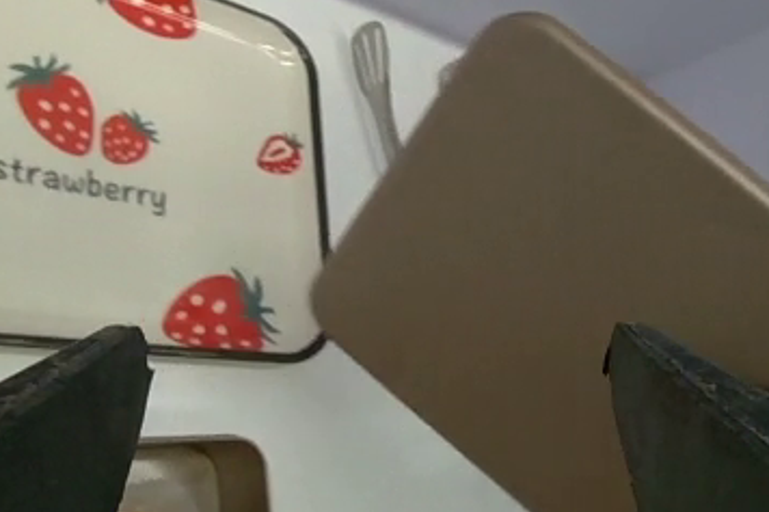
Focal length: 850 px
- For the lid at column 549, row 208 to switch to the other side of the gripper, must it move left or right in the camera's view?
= left
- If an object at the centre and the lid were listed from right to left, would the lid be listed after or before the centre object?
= before
